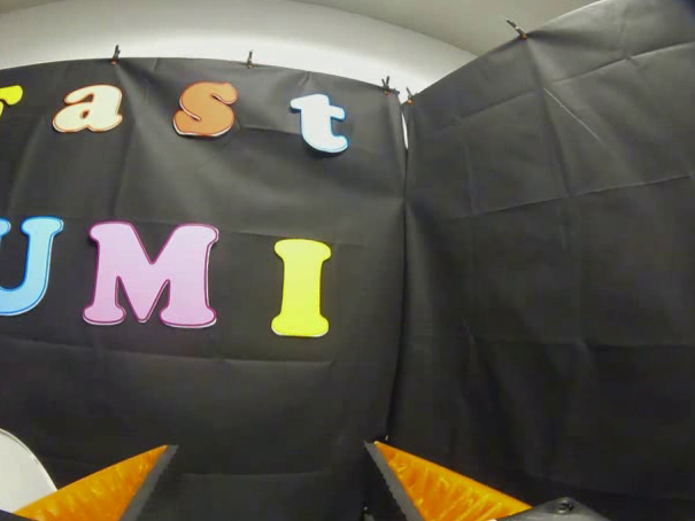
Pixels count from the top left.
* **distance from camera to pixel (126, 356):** 800 millimetres
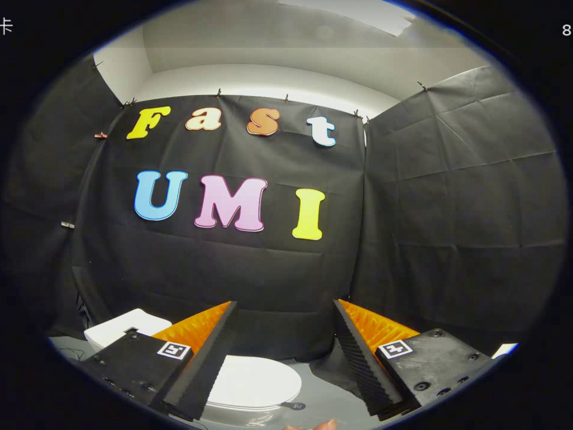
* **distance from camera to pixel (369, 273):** 982 millimetres
